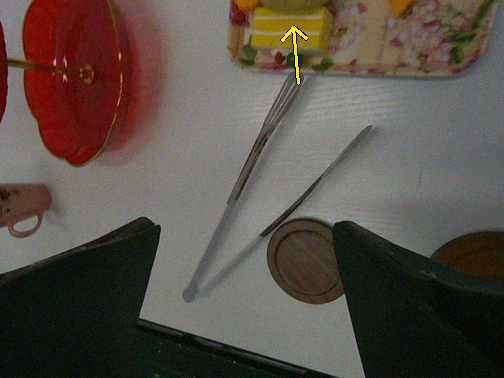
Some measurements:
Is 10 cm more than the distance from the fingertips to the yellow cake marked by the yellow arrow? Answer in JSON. {"value": false}
